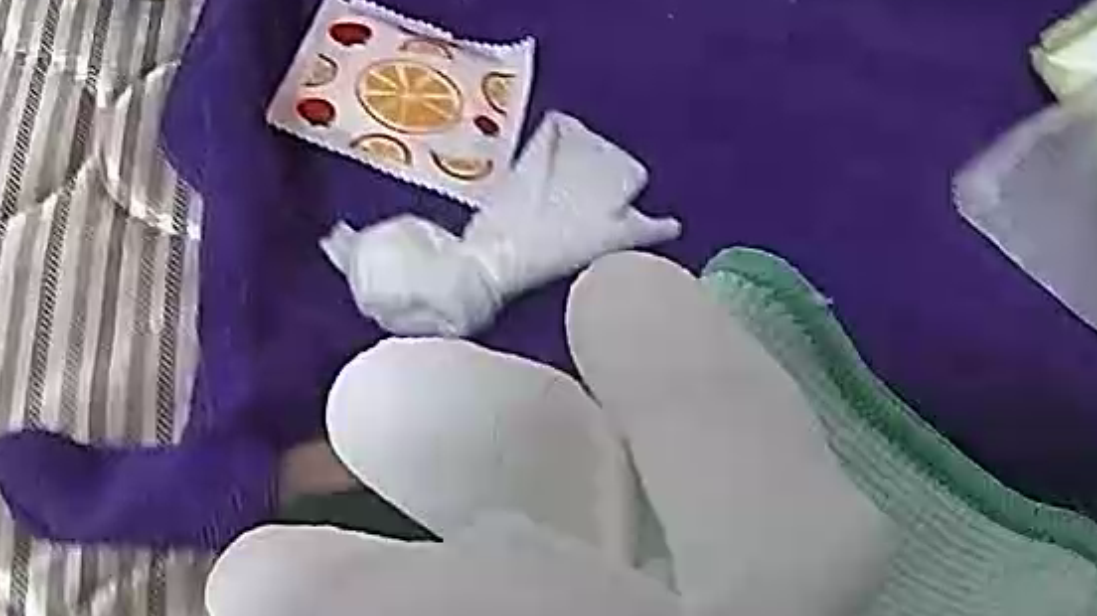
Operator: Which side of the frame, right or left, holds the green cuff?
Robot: Right
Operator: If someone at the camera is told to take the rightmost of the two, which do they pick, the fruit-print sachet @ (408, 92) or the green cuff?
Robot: The green cuff
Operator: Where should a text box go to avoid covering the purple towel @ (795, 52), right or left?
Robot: Left
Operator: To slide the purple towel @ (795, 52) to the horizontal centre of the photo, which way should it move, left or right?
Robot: Left
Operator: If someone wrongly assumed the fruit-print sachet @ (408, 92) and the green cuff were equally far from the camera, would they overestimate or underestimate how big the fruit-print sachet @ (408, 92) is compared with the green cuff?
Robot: Underestimate
